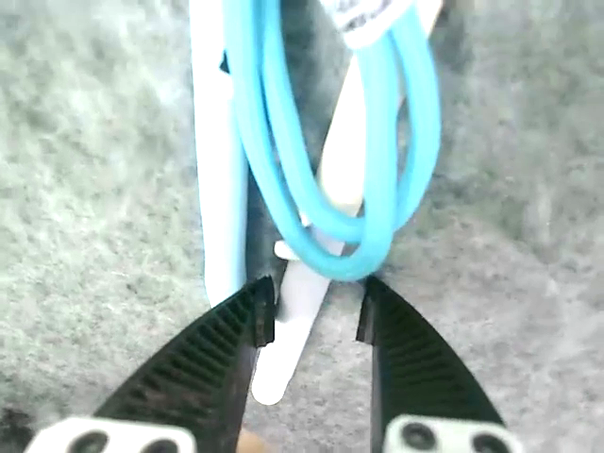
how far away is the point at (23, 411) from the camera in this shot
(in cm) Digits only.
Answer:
17
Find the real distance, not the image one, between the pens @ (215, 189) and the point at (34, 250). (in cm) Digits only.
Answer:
6
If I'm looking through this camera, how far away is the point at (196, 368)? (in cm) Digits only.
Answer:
9
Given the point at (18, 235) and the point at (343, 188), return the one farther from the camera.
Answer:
point at (18, 235)
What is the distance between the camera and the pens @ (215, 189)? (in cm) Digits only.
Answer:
10
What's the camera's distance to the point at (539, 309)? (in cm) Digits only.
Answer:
12
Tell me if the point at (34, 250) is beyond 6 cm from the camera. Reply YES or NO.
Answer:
YES
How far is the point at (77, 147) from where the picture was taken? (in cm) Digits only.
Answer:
10
